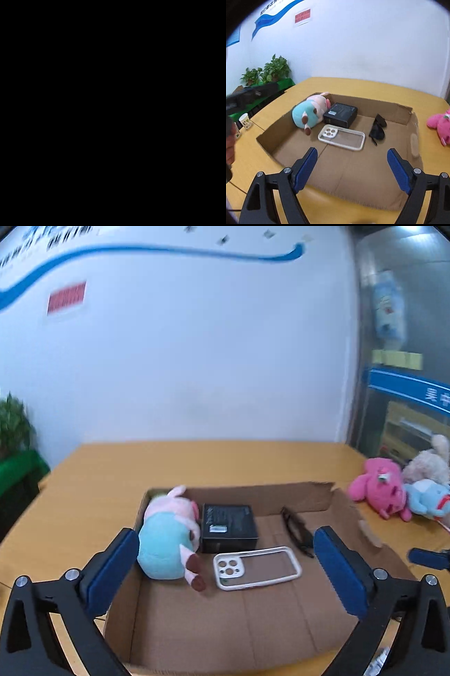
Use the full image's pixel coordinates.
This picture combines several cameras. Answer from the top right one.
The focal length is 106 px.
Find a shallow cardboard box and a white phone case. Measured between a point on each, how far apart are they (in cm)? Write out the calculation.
Shallow cardboard box: at (403, 110), depth ~ 38.4 cm
White phone case: at (342, 137), depth ~ 35.7 cm
Offset in the image plane ~ 25.6 cm
Depth offset = 38.4 - 35.7 = 2.7 cm
Distance = sqrt(offset in the image plane**2 + depth offset**2) = sqrt(25.6**2 + 2.7**2) = 25.7 cm
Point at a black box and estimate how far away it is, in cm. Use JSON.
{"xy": [341, 114], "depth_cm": 38.7}
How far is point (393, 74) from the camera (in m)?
0.786
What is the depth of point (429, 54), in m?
0.559
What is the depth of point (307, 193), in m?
0.201
